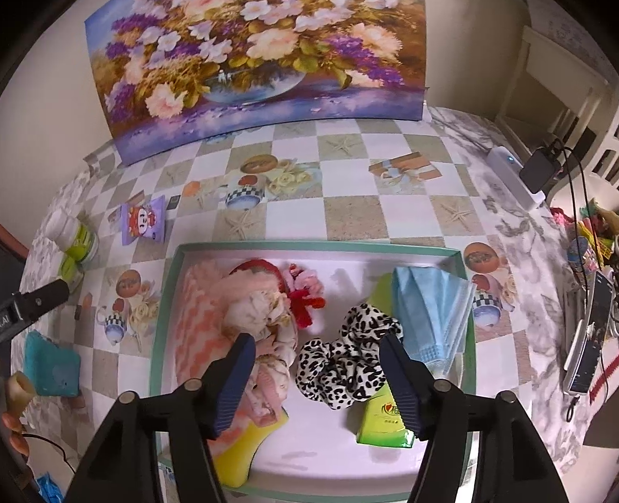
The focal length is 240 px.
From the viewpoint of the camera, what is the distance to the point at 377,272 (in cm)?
22.9

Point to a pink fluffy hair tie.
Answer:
(308, 283)

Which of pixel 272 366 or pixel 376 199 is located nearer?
pixel 272 366

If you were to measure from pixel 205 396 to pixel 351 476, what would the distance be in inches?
7.07

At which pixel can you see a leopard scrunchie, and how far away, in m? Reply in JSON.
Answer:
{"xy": [346, 370], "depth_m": 0.158}

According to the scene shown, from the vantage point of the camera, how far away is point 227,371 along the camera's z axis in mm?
79

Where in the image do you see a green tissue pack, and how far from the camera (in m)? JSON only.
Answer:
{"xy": [383, 421], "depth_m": 0.145}

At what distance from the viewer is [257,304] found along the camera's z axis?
152 mm

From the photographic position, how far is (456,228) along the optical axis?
0.247 metres

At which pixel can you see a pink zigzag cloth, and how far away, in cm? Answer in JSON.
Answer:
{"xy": [196, 310], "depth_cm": 17.0}

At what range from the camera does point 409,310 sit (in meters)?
0.164

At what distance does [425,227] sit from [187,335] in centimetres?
25.9

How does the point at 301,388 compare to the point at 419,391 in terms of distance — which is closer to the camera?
the point at 419,391

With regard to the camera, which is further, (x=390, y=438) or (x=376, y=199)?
(x=376, y=199)

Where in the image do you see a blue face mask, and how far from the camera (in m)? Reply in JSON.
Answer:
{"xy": [432, 307], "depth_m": 0.155}

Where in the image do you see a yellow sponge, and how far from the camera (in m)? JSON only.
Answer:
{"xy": [247, 448], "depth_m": 0.138}

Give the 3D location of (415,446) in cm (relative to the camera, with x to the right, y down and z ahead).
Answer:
(9.4, 17.1, 14.7)

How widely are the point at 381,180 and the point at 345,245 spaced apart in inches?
4.79

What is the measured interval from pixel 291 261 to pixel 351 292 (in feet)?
0.218

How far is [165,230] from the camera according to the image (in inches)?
11.13

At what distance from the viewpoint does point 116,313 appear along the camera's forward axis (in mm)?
234

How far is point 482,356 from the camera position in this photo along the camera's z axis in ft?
0.588

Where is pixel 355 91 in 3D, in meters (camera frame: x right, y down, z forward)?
(0.071, -0.257, 0.321)
